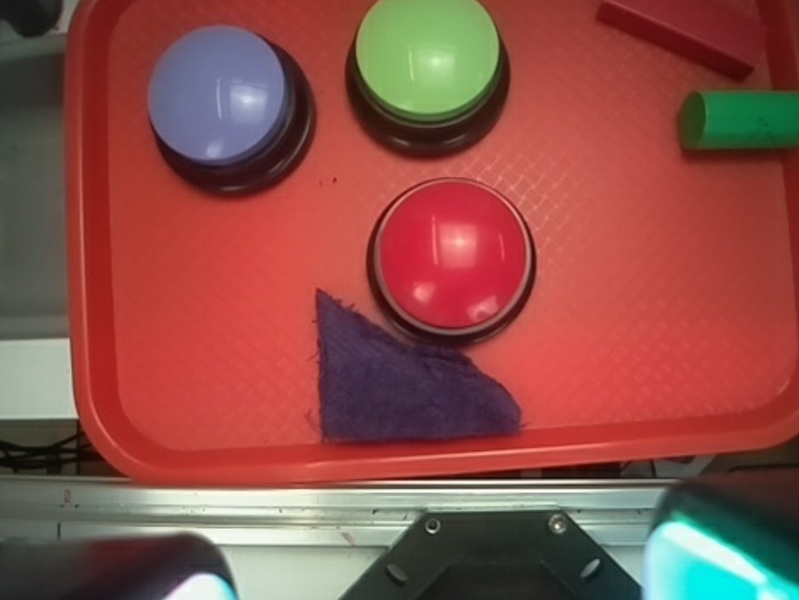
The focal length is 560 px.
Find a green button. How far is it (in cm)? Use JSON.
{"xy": [426, 40], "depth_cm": 27.4}
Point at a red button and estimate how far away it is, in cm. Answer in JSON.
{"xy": [452, 248], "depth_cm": 27.2}
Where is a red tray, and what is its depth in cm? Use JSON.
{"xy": [675, 333], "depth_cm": 30.5}
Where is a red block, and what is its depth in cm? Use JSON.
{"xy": [644, 5], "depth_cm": 29.7}
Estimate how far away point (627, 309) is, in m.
0.304
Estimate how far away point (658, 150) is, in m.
0.308
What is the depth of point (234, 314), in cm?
30.1
